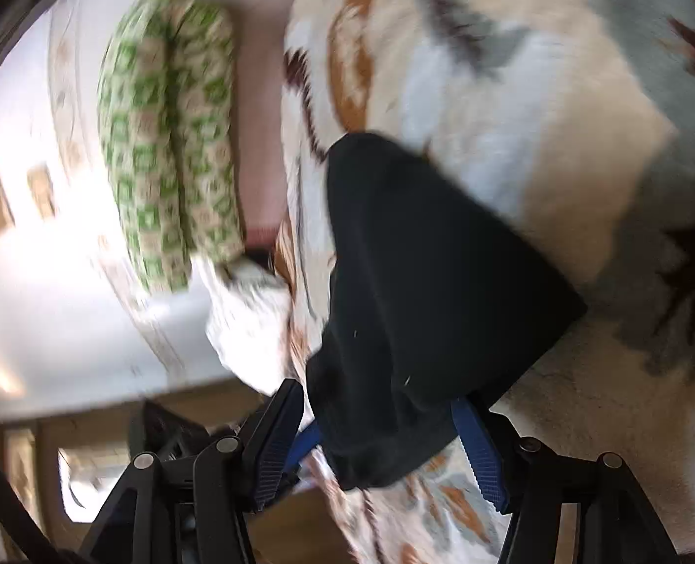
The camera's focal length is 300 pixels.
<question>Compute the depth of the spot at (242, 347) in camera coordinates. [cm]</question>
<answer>63.4</answer>
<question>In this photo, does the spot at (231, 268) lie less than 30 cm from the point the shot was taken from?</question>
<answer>no</answer>
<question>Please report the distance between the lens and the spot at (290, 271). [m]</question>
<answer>0.551</answer>
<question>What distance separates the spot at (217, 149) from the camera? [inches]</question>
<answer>14.7</answer>
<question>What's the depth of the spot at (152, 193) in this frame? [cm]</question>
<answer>34.1</answer>
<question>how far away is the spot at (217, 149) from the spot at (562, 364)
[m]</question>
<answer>0.445</answer>
